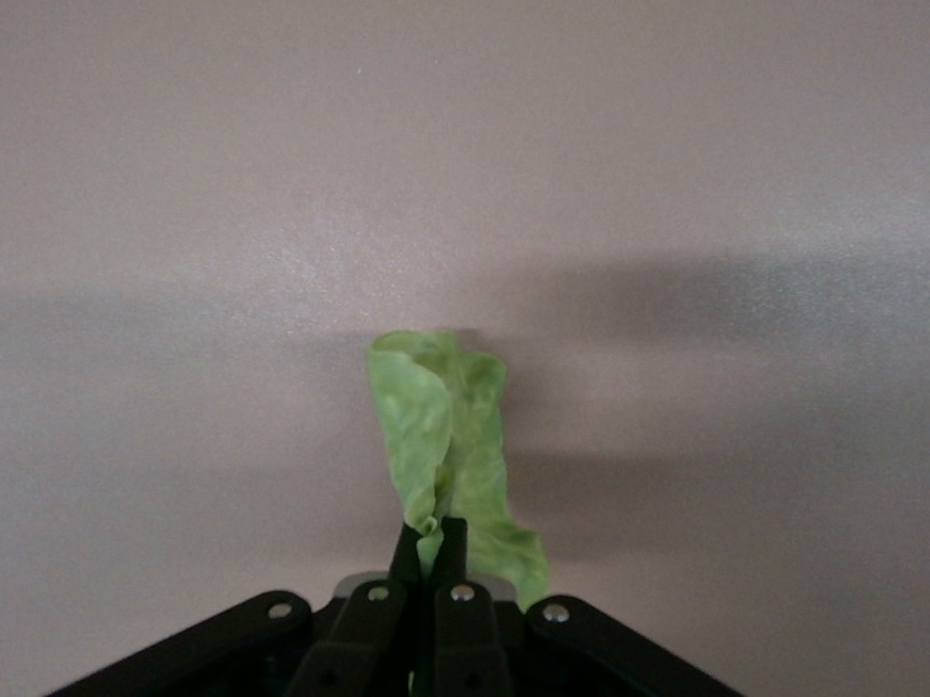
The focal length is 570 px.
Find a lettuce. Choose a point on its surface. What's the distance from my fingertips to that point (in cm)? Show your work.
Where the fingertips would meet: at (434, 567), depth ≈ 16.4 cm
Lettuce: at (438, 391), depth ≈ 16.2 cm
Ahead = object depth - fingertip depth = 16.2 - 16.4 = -0.2 cm
Right of the fingertips ≈ 0.1 cm
Down from the fingertips ≈ -5.2 cm
Distance = √(ahead² + right² + down²) = √((-0.2)² + 0.1² + (-5.2)²) = 5.2 cm
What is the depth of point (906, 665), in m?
0.222
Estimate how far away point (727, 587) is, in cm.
22.5
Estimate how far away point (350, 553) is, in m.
0.236
